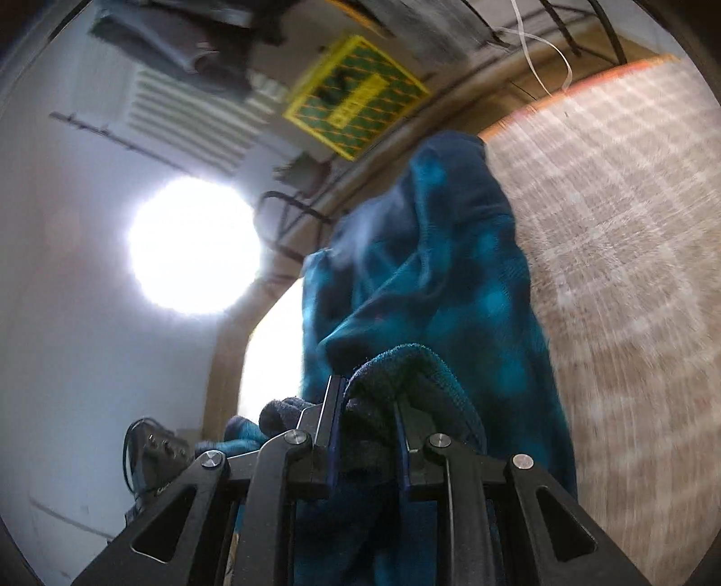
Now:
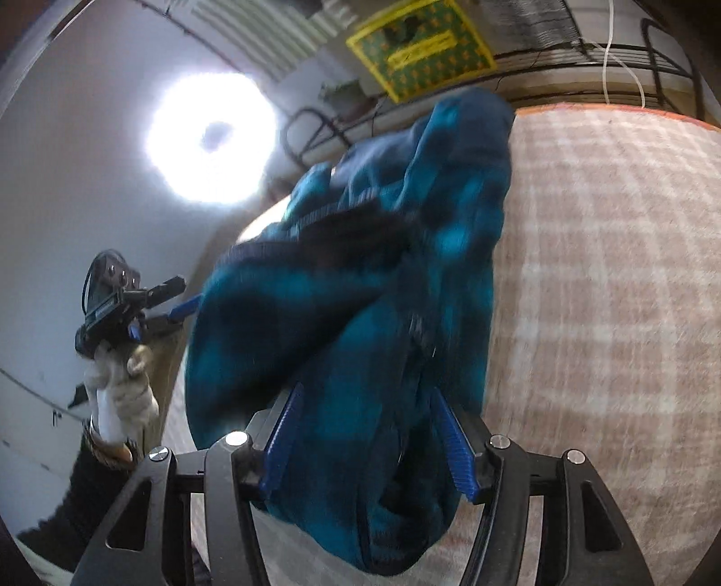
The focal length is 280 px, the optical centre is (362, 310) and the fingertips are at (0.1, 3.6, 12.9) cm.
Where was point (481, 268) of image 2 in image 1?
[528, 316]
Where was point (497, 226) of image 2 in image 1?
[526, 271]
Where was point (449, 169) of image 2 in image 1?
[460, 228]
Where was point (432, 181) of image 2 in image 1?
[449, 246]
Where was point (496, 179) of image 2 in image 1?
[505, 223]
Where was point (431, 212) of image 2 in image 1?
[461, 277]
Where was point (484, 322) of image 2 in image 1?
[550, 363]
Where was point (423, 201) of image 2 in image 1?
[448, 268]
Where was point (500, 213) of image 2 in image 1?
[522, 255]
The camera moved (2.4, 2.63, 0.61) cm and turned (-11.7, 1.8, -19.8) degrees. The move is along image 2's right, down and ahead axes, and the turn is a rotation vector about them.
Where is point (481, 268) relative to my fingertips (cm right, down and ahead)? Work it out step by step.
In image 1: (528, 316)
Lens distortion: too large to triangulate
Depth by eye ≈ 13.5 cm
Right of the camera ≈ 6.2 cm
Down from the camera ≈ -2.2 cm
From the fingertips = (right, down, depth) − fingertips = (6.2, -2.2, 13.5) − (0.1, 3.6, 12.9) = (6.1, -5.8, 0.6) cm
Between the fingers? no
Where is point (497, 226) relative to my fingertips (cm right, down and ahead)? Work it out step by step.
In image 1: (526, 271)
Lens distortion: too large to triangulate
Depth by eye ≈ 14.3 cm
Right of the camera ≈ 7.8 cm
Down from the camera ≈ -4.9 cm
From the fingertips = (right, down, depth) − fingertips = (7.8, -4.9, 14.3) − (0.1, 3.6, 12.9) = (7.7, -8.5, 1.4) cm
Between the fingers? no
